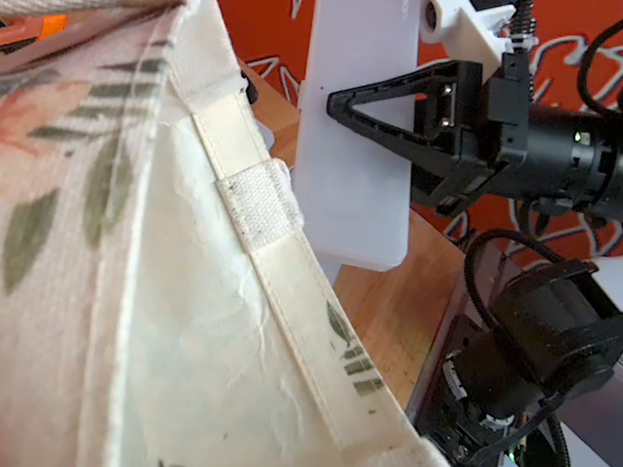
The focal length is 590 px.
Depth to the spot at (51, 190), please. ~9 cm
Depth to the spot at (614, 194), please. ~42 cm
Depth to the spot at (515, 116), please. ~40 cm
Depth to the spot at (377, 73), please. ~45 cm
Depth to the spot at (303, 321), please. ~26 cm
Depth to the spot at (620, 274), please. ~58 cm
